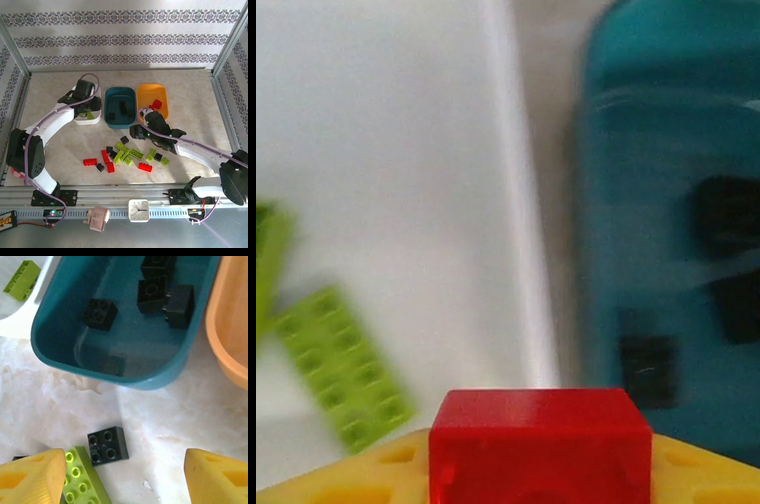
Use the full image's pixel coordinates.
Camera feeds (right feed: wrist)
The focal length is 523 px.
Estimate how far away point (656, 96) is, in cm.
26.7
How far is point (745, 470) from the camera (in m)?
0.076
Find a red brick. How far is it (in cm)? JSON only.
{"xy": [538, 491], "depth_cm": 7.1}
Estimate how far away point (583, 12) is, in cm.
27.5
